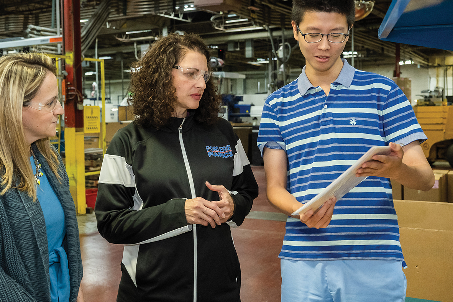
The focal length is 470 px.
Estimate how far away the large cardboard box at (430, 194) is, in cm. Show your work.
Edge pixels: (403, 186), (446, 186)
Real size ≈ 35.1 cm
Apparent size = 446 - 403 = 43 px
Depth = focal length × real size / apparent size = 470 × 35.1 / 43 = 383.7 cm
